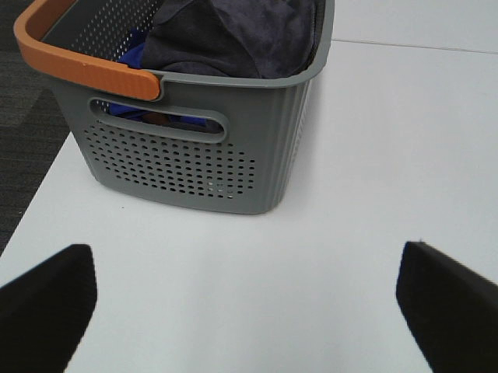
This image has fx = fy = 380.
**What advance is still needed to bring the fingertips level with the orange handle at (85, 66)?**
about 7.8 in

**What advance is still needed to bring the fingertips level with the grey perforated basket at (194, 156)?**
about 9.4 in

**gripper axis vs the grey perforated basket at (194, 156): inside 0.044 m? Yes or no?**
no

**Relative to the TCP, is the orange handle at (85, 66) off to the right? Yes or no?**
no

